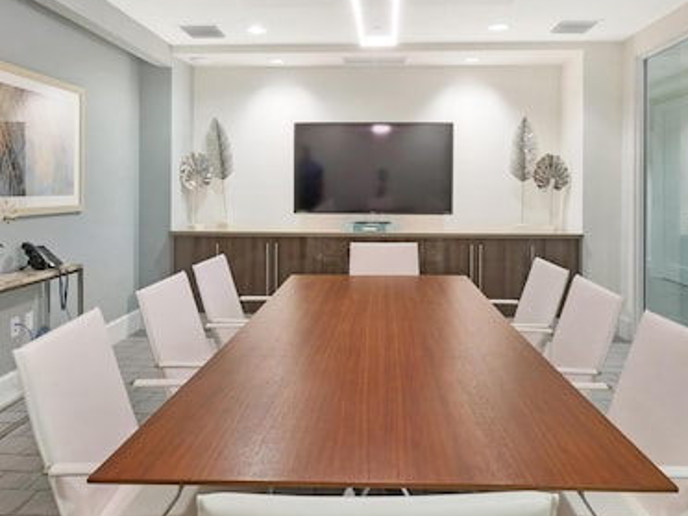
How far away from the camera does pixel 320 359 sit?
184 cm

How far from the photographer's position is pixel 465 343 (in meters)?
2.04

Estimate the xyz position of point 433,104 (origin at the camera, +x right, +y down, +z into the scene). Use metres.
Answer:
(0.90, -1.53, 5.52)

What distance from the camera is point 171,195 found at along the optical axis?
17.2 ft

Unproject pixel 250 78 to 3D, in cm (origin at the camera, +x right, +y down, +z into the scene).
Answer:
(-93, -181, 562)

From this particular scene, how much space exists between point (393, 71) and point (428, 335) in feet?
13.2

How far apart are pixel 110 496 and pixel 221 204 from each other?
4.33 metres

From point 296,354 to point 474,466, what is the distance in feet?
2.85

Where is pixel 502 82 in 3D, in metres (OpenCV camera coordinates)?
(1.57, -1.74, 5.46)

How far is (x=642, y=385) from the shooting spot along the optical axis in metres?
1.73

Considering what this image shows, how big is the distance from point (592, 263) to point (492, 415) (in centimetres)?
402

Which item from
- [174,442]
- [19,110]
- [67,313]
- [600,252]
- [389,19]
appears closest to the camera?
[174,442]

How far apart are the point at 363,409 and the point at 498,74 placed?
4.82 meters

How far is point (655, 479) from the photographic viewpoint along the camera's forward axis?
3.57ft

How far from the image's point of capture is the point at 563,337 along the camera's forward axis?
97.6 inches

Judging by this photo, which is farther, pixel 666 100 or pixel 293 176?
pixel 293 176

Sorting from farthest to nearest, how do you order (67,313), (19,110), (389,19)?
1. (67,313)
2. (19,110)
3. (389,19)

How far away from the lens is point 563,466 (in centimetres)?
114

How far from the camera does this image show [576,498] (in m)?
1.61

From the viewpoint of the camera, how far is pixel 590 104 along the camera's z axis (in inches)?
192

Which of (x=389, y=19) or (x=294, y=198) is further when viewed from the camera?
(x=294, y=198)

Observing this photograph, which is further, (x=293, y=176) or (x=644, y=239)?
(x=293, y=176)

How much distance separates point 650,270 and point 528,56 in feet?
7.12
